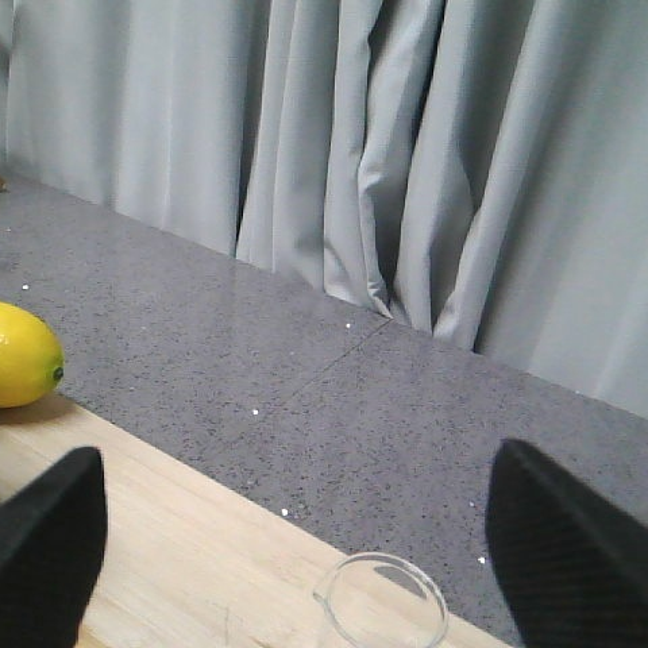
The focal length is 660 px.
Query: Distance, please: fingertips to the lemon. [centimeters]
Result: About 31.8 cm.
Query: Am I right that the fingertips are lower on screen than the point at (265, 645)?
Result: No.
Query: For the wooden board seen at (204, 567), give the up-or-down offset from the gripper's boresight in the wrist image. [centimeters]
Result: 16.8 cm down.
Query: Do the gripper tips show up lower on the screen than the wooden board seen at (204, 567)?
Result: No.
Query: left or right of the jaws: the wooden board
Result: Left.
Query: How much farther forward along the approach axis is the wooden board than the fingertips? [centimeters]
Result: About 16.9 cm.
